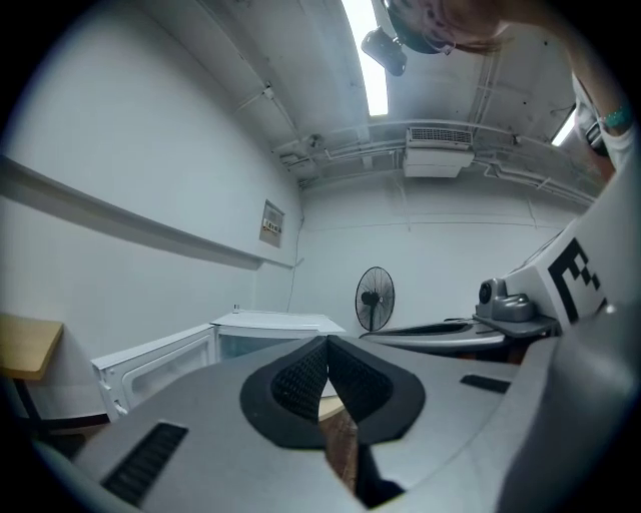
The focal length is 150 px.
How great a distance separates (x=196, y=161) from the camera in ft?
3.010

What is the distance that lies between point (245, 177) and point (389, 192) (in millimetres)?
2074

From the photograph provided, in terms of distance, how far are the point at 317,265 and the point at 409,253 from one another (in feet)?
4.408

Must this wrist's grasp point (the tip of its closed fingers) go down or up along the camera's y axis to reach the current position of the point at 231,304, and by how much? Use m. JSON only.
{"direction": "down", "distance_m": 0.439}

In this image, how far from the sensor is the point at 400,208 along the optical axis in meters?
2.113

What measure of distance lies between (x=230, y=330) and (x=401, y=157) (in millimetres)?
2851

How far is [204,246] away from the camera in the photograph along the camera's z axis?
1.188 m

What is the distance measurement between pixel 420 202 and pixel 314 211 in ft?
5.683

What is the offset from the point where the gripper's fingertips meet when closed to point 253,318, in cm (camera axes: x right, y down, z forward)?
(-29.0, 18.8, 44.7)

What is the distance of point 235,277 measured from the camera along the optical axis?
1526mm

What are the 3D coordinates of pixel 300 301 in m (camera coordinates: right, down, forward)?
(-0.348, 0.655, 2.259)

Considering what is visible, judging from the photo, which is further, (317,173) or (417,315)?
(317,173)

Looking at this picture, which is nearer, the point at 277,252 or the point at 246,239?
the point at 246,239

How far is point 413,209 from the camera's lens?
80.51 inches

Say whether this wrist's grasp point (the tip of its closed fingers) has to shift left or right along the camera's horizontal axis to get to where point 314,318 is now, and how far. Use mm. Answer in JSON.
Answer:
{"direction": "left", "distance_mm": 48}

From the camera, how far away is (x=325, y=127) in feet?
5.302

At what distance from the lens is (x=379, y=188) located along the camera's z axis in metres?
2.282

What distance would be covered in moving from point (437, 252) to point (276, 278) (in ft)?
7.470

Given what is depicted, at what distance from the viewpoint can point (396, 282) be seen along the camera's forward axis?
1.920m

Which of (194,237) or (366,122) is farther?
(366,122)

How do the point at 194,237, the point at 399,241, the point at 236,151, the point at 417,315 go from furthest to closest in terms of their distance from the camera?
the point at 399,241 > the point at 417,315 > the point at 236,151 > the point at 194,237

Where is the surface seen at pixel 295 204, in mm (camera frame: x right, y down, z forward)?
(-482, -937, 2525)

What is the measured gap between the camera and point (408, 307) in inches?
70.62

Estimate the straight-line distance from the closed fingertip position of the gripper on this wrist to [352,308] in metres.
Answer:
2.049

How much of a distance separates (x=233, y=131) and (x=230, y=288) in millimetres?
1718

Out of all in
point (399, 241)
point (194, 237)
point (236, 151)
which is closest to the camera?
point (194, 237)

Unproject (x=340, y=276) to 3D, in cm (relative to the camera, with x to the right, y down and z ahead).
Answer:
(23.9, 25.6, 218.1)
